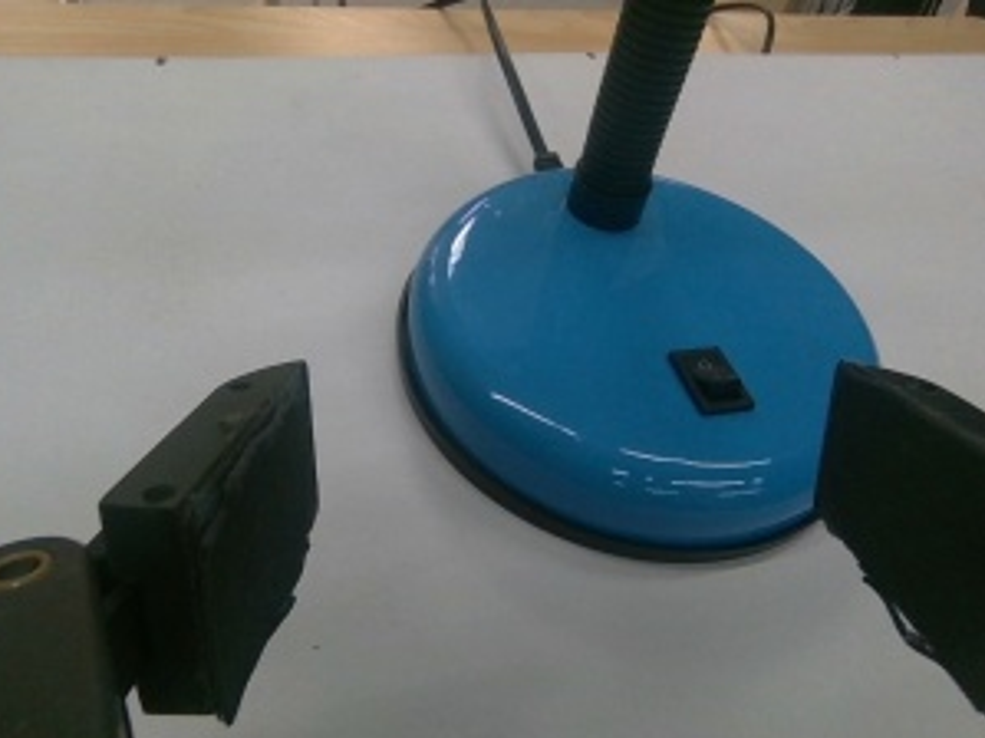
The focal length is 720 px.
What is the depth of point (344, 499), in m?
0.178
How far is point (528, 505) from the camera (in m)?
0.179
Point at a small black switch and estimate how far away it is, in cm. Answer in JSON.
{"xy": [709, 380], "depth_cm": 18.3}
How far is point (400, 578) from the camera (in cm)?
16.7
